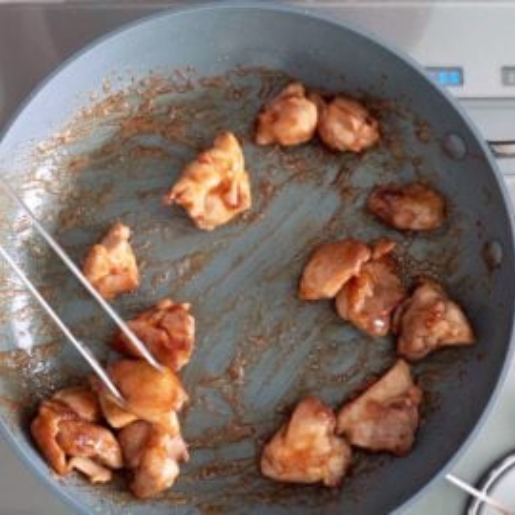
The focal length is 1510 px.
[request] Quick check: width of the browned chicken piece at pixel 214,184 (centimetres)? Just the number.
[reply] 3.7
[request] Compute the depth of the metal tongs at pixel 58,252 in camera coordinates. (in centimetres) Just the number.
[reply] 70.8
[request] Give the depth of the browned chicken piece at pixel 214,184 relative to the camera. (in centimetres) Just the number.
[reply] 76.0
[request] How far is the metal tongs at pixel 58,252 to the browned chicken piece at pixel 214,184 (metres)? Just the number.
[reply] 0.096
